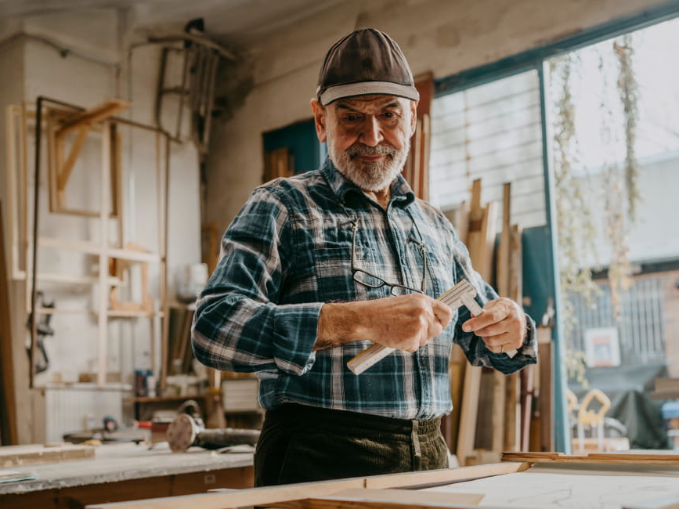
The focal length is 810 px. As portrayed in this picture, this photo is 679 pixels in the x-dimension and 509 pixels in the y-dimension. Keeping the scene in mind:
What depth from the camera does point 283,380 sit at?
1.54 metres

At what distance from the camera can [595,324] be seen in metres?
9.74

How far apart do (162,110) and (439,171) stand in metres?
2.46

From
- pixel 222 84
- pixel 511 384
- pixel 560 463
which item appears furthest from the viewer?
pixel 222 84

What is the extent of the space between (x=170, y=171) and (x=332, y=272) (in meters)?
5.22

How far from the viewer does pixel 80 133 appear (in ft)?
19.0

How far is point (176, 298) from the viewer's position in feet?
21.2

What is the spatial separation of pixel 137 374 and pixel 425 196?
8.32 feet

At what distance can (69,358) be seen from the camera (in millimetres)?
5760

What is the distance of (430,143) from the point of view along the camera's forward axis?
17.5 feet

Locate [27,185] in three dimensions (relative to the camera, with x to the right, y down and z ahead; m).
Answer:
(-2.19, -0.48, 5.61)

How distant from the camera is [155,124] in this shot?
654 cm

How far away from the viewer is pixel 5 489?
2.18 metres

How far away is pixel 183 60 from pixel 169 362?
8.14ft

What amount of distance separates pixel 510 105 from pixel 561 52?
44cm

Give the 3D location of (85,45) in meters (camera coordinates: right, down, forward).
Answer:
(-1.95, -1.61, 6.16)

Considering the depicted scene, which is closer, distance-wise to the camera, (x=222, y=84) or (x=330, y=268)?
(x=330, y=268)

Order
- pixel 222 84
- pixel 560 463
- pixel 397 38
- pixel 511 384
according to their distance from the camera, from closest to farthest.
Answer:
pixel 560 463 < pixel 511 384 < pixel 397 38 < pixel 222 84

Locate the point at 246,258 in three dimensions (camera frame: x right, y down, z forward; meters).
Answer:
(-0.18, 0.01, 1.52)

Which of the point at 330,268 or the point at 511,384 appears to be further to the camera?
the point at 511,384

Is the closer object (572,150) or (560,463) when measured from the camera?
(560,463)

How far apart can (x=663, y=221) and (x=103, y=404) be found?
6.45m

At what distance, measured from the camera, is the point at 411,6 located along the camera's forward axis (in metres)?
5.72
